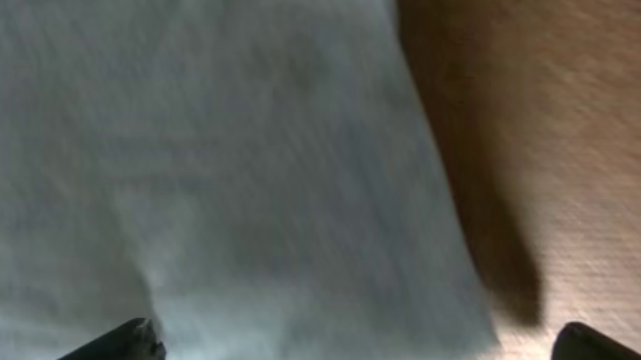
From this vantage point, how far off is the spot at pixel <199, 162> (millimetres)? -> 97
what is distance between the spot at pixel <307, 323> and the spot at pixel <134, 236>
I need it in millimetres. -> 44
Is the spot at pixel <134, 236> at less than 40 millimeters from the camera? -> No.
